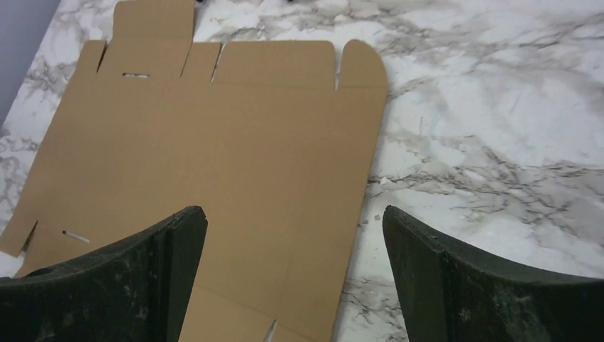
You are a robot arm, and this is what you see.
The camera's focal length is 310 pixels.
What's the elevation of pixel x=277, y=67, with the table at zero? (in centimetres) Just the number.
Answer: 0.0
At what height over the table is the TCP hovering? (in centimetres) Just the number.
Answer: 16.9
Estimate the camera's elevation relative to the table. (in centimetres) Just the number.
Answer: 30.7
